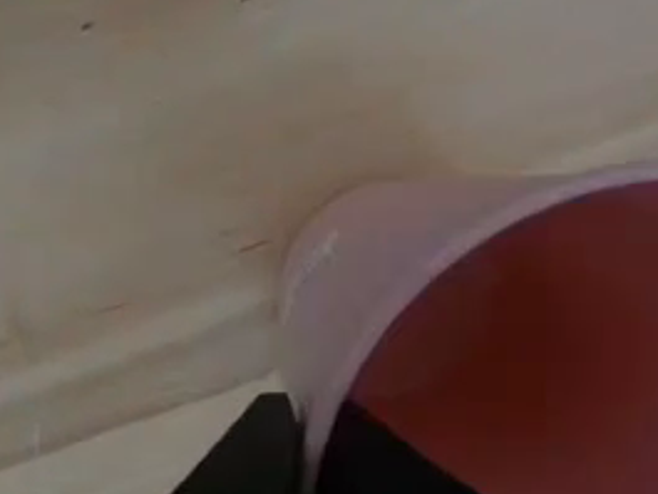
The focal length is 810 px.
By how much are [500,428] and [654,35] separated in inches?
3.76

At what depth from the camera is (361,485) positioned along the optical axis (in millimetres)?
80

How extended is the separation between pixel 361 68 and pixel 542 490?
96 millimetres

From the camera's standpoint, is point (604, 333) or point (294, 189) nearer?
point (604, 333)

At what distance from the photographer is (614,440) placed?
15.1cm

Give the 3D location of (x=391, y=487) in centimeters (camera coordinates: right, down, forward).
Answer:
(0.6, 2.3, 7.7)

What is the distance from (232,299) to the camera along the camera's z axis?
0.193m

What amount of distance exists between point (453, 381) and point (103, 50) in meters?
0.108

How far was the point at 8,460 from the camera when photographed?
194 millimetres

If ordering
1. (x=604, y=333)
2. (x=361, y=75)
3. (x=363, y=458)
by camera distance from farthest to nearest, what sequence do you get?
1. (x=361, y=75)
2. (x=604, y=333)
3. (x=363, y=458)

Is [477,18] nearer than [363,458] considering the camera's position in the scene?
No

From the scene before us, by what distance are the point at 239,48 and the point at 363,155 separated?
37 mm

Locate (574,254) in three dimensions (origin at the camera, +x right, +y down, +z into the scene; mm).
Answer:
(47, 2, 163)

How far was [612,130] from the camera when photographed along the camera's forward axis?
7.81 inches

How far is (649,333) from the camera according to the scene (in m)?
0.150

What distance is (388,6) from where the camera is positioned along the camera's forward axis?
7.14 inches

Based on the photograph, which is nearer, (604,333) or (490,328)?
(604,333)

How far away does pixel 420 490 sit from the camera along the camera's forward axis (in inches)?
3.02

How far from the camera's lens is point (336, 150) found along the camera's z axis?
0.188 metres

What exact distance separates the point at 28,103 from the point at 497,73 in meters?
0.105

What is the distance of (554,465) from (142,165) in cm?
10.7

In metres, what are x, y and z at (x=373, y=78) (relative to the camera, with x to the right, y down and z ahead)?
(0.009, -0.037, 0.185)

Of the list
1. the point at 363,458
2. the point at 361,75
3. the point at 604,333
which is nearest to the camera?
the point at 363,458
